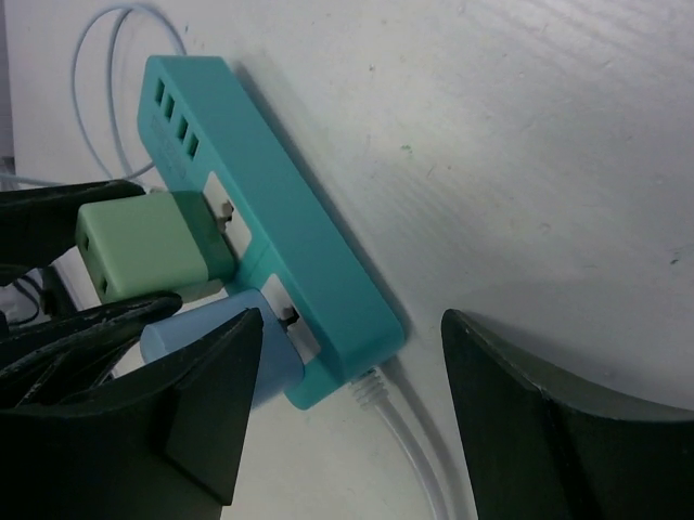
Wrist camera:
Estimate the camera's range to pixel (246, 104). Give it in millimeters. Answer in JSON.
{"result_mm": 179}
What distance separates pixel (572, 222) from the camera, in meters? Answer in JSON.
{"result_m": 0.120}
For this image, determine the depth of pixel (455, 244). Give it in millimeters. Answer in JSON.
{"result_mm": 146}
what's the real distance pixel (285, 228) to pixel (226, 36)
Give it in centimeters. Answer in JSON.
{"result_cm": 11.6}
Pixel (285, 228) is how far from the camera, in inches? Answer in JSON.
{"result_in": 6.2}
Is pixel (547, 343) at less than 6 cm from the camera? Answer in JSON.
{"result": false}
